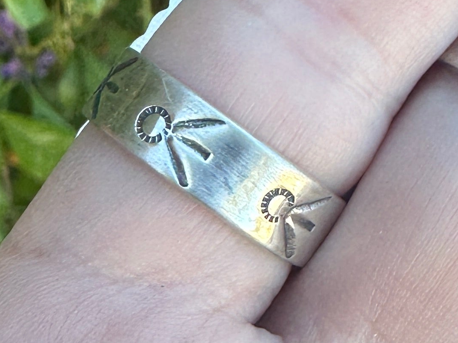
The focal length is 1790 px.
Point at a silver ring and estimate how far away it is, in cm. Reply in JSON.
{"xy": [213, 159], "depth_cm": 13.1}
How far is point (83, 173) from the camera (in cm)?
13.5
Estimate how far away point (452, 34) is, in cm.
13.7
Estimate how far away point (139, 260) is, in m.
0.133
